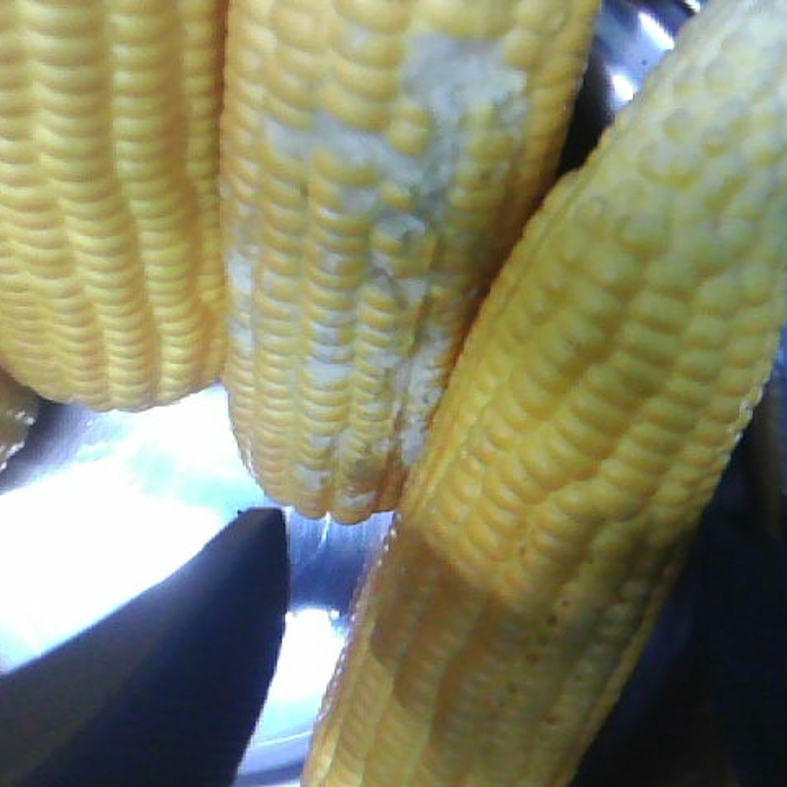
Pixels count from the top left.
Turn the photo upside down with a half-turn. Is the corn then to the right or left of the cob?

Right

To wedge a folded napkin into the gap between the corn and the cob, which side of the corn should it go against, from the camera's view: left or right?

Right

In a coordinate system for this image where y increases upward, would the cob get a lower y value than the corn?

Yes

